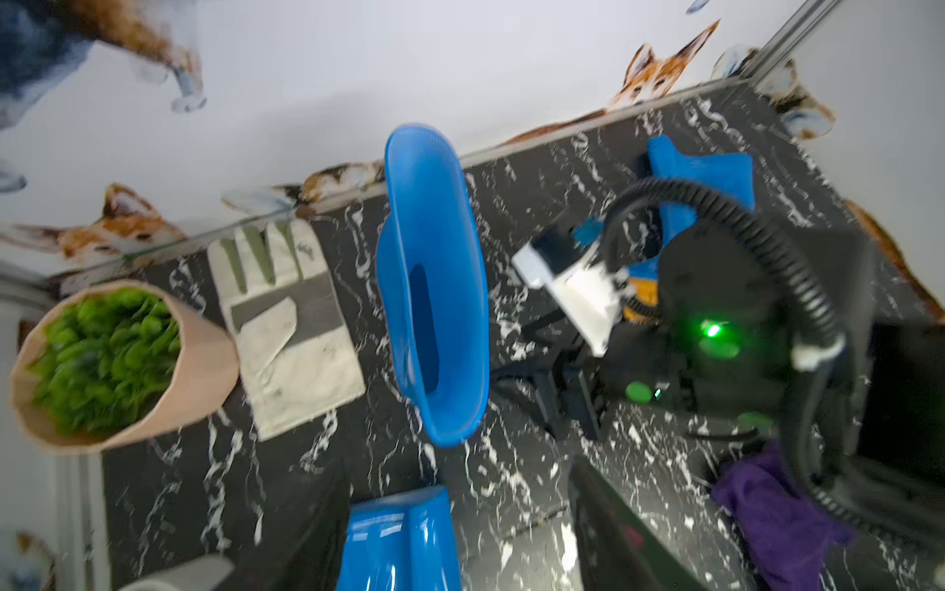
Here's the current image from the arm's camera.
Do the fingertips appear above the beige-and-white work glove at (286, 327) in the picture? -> No.
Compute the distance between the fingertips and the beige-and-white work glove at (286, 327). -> Estimated at 39.2 centimeters.
